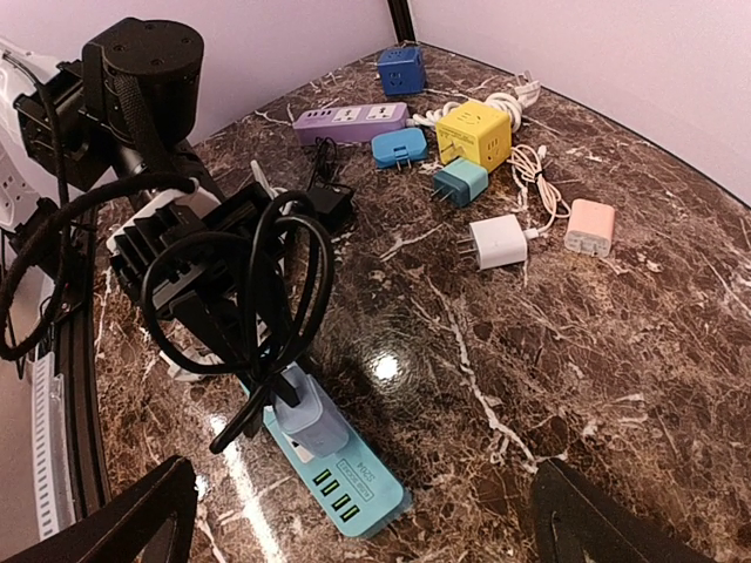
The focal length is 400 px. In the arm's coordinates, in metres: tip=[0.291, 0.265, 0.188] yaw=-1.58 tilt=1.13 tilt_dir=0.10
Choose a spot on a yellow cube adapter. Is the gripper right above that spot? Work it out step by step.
Yellow cube adapter: pixel (475, 131)
Going straight down, the gripper lands at: (430, 526)
Error right in the picture ≈ 0.085 m
Error up in the picture ≈ 0.330 m
Picture right, in the arm's axes = (cos(yaw), sin(yaw)) = (cos(-1.58), sin(-1.58)) = (-0.009, -1.000)
Picture up, in the arm's axes = (-sin(yaw), cos(yaw)) = (1.000, -0.009)
Move = error right × picture right + error up × picture up = 0.085 × (-0.009, -1.000) + 0.330 × (1.000, -0.009) = (0.329, -0.088) m
Target = tip + move = (0.291, 0.265) + (0.329, -0.088) = (0.620, 0.177) m
Distance to move = √(0.329² + (-0.088)²) = 0.341 m
Lined up (within 0.02 m)? 0.341 ≥ 0.02, so no
